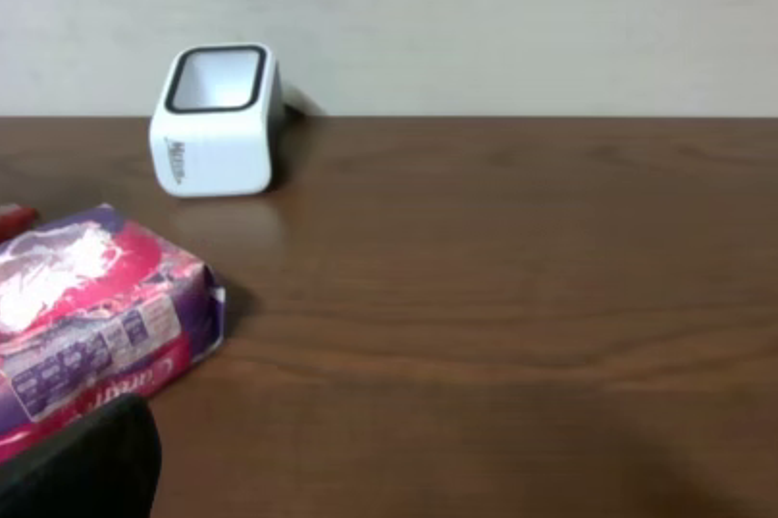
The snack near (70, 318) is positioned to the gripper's left.
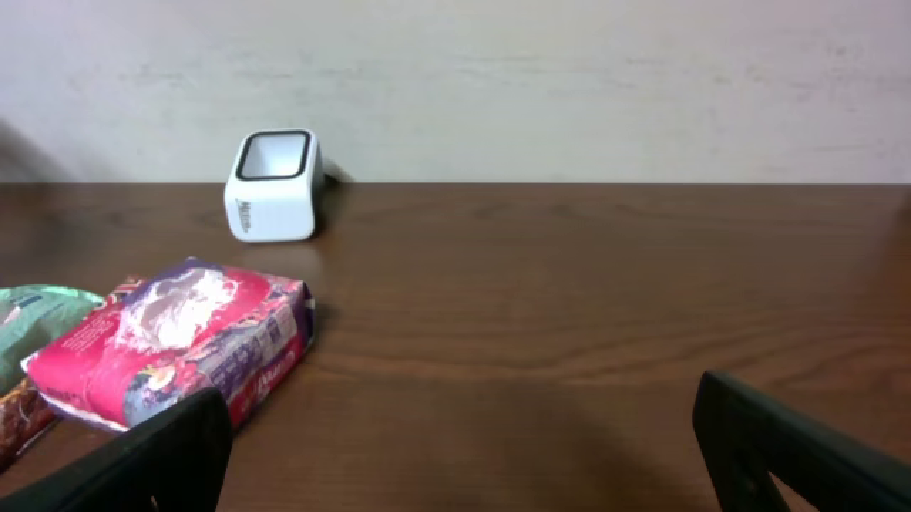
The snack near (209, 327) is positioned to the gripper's left.
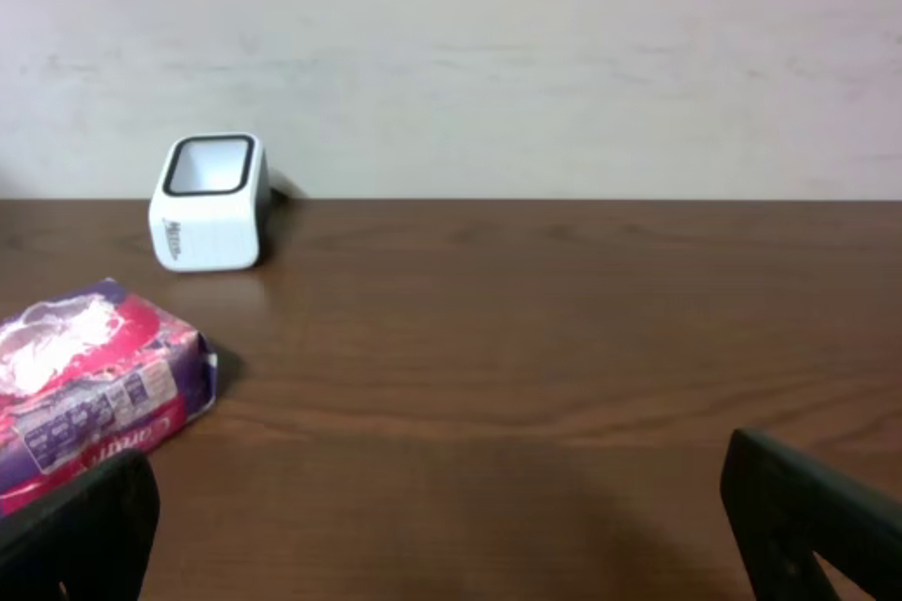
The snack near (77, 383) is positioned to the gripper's left.
